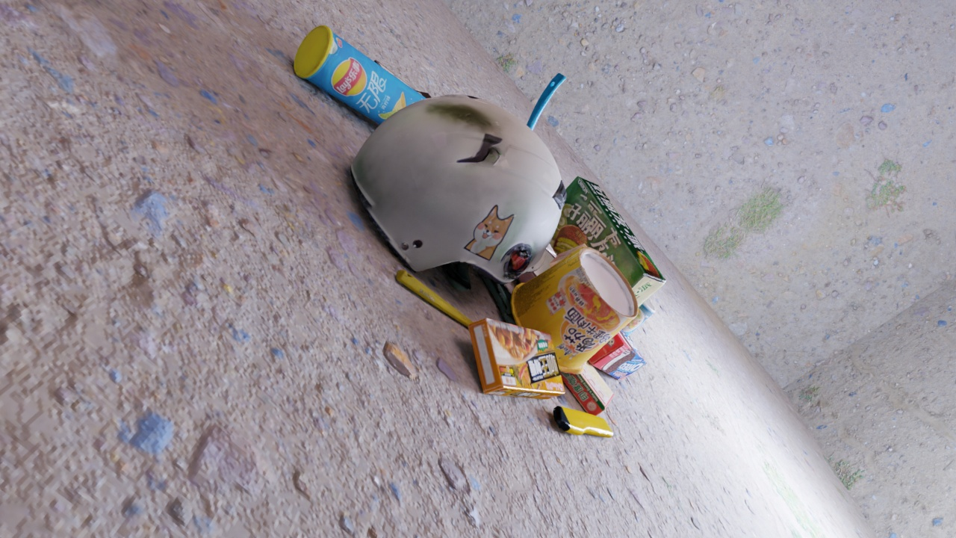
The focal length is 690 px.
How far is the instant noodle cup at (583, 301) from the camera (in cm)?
87.0
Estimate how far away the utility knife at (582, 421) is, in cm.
83.3
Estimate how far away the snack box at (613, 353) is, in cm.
103.1
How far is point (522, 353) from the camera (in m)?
0.740
